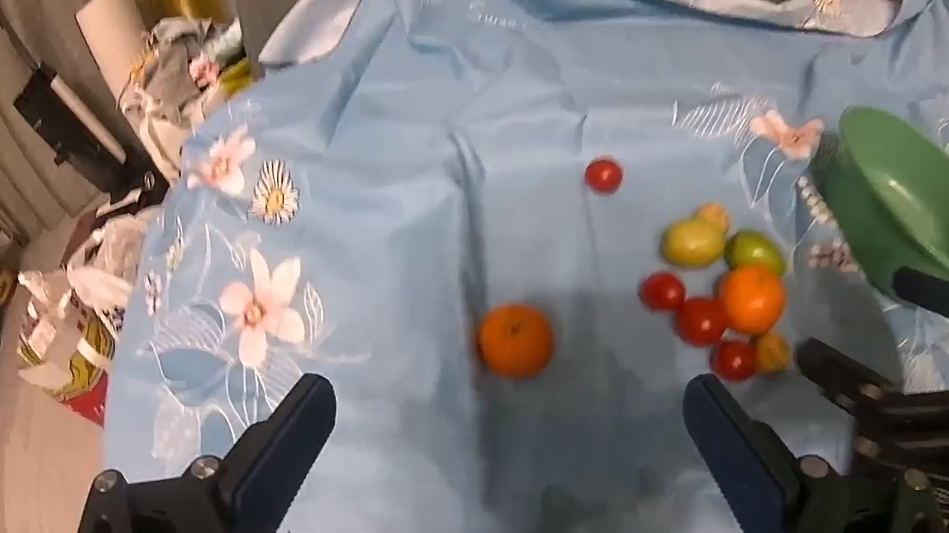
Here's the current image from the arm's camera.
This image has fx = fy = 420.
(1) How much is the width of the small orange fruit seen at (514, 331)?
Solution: 0.041m
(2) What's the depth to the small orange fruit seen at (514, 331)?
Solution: 0.217m
